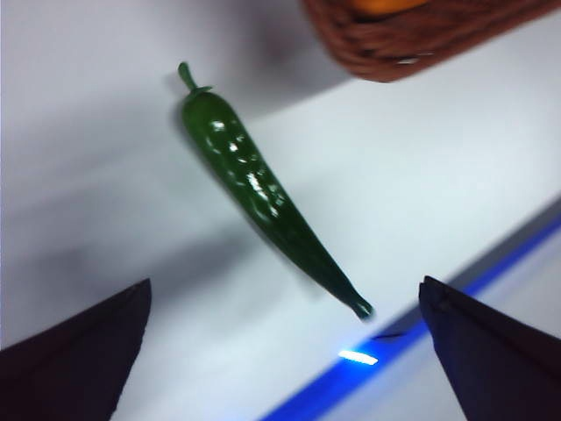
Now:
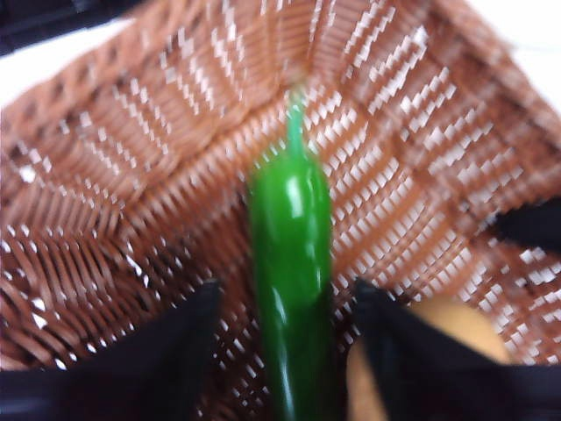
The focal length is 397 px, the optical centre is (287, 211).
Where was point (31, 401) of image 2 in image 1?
on the gripper
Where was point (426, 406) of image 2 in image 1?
on the gripper
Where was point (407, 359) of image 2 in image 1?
on the gripper
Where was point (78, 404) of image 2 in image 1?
on the gripper
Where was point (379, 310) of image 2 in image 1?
on the gripper
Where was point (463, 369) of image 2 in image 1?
on the gripper
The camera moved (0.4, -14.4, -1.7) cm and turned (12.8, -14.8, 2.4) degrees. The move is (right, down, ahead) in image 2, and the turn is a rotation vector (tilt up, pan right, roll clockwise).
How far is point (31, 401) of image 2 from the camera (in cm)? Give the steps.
In image 1: it moves with the camera, so can't triangulate
Depth ≈ 5.2 cm
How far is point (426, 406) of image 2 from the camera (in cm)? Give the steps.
In image 1: it moves with the camera, so can't triangulate
Depth ≈ 8.4 cm
